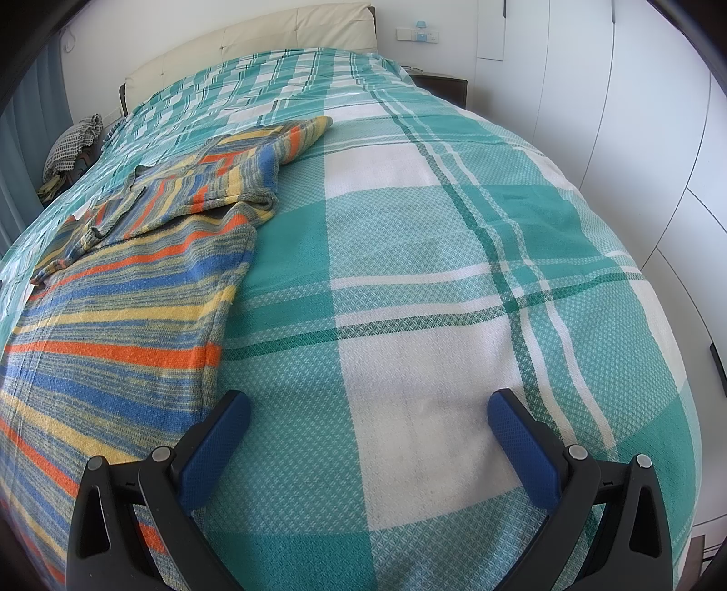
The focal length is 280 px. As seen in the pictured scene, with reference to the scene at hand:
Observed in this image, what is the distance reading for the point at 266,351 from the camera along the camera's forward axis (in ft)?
0.339

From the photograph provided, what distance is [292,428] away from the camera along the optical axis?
85mm

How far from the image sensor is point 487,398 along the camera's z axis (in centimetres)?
8.7

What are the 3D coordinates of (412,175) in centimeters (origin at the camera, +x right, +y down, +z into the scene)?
(3.1, -9.1, 17.2)

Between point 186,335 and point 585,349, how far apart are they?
6.85 inches

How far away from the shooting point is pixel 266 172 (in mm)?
167

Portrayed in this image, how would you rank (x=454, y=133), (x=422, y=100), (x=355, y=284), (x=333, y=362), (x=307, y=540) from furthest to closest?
(x=422, y=100) → (x=454, y=133) → (x=355, y=284) → (x=333, y=362) → (x=307, y=540)

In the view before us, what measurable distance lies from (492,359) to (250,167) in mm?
192

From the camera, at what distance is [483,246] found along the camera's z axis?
129mm

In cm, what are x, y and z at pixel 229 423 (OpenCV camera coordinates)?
(-4.5, 3.7, 7.9)

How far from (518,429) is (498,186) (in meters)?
0.157

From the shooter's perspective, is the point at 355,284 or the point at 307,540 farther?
the point at 355,284

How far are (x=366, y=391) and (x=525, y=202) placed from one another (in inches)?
6.10

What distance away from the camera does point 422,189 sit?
0.529 ft

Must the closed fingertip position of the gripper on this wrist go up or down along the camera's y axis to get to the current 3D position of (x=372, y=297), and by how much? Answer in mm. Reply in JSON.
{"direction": "up", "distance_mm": 42}

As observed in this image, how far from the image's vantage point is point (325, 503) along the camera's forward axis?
6.9 cm

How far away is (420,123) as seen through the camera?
0.237 metres

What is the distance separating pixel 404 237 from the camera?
0.136 metres

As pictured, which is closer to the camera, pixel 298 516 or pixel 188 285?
pixel 298 516

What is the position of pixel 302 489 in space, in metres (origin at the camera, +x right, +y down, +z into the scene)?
(-0.020, 0.056, 0.072)

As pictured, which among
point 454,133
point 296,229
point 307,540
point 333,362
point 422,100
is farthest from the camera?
point 422,100

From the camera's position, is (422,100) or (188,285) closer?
(188,285)

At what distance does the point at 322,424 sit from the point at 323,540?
39mm

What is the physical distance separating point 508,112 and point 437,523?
161.2cm

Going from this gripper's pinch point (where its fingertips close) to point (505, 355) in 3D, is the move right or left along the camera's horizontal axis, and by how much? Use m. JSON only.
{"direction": "right", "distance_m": 0.051}

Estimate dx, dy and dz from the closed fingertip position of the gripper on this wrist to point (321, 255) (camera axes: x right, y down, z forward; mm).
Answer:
(-23, -63, 5)

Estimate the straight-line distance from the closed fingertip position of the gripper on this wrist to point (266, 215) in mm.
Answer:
118
